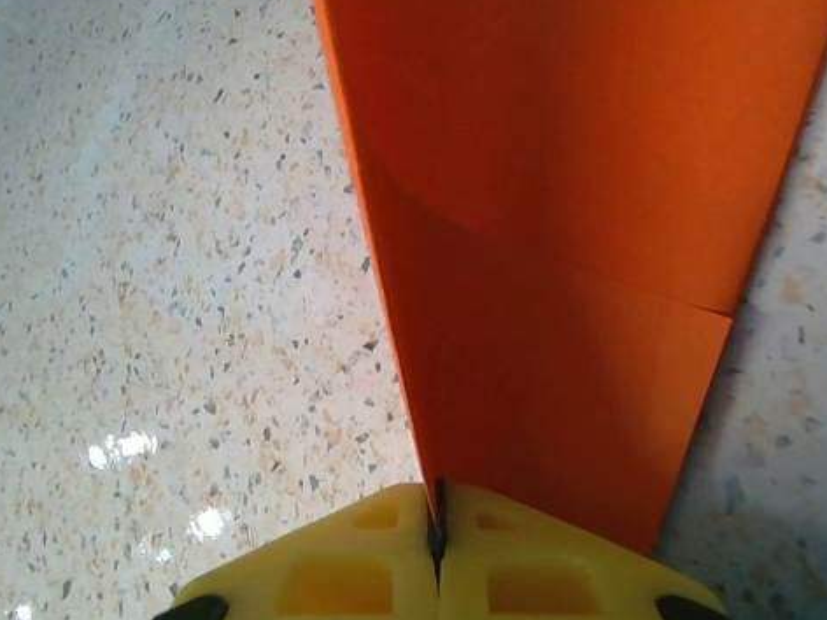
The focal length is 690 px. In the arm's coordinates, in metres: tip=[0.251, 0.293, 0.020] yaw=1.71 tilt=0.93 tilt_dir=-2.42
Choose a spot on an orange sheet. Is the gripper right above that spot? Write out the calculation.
Orange sheet: pixel (577, 32)
Spot straight below the gripper: (491, 516)
Gap right in the image ≈ 0.023 m
Gap up in the image ≈ 0.069 m
Image right, in the arm's axes = (cos(yaw), sin(yaw)) = (cos(1.71), sin(1.71)) = (-0.139, 0.990)
Image up, in the arm's axes = (-sin(yaw), cos(yaw)) = (-0.990, -0.139)
Move = gap right × image right + gap up × image up = 0.023 × (-0.139, 0.990) + 0.069 × (-0.990, -0.139) = (-0.072, 0.013) m
Goal = tip + move = (0.251, 0.293) + (-0.072, 0.013) = (0.179, 0.306) m
Length of the move = √((-0.072)² + 0.013²) = 0.073 m
Lined up (within 0.02 m)? 0.073 ≥ 0.02, so no
